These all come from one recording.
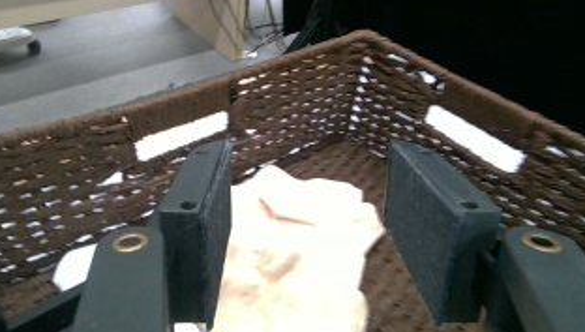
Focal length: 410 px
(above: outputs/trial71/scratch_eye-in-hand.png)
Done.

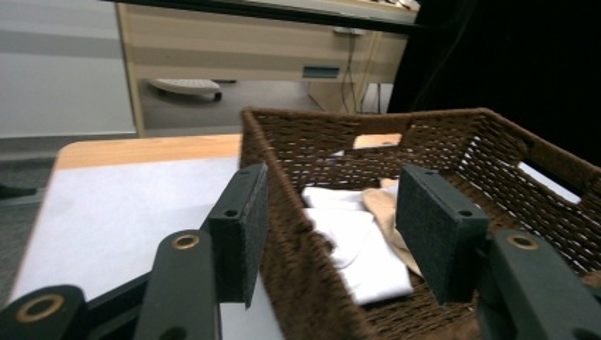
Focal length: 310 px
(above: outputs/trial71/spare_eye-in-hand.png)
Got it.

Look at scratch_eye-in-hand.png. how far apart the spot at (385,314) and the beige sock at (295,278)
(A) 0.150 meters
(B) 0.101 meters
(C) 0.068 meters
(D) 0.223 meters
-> C
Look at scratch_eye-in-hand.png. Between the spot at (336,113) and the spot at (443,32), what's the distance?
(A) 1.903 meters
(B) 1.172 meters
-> B
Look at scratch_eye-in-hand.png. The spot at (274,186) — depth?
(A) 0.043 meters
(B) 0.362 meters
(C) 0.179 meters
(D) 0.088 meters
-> B
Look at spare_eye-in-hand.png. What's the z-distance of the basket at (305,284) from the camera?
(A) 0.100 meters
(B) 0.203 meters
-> B
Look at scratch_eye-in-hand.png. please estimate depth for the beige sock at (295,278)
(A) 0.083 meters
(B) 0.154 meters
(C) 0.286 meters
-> C
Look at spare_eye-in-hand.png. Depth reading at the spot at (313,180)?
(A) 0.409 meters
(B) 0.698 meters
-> A
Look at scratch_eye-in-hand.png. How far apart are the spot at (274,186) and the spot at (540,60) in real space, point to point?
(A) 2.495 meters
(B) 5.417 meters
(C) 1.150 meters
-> C
